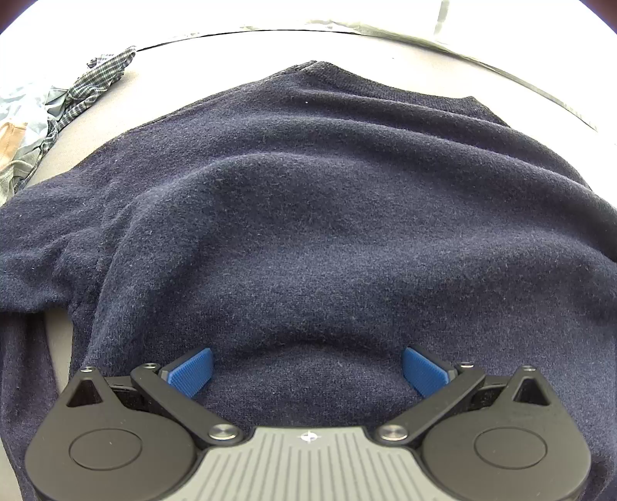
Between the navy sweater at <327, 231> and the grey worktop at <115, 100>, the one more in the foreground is the navy sweater.
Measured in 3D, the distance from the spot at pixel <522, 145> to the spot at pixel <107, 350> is 307mm.
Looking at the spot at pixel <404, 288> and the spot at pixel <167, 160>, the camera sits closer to the spot at pixel <404, 288>.
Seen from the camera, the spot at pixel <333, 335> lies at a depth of 129mm.
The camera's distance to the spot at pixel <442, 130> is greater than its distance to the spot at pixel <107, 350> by 57mm.
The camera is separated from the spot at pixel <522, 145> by 161mm.
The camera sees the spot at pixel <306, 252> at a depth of 143mm.
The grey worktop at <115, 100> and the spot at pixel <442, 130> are 385mm apart.
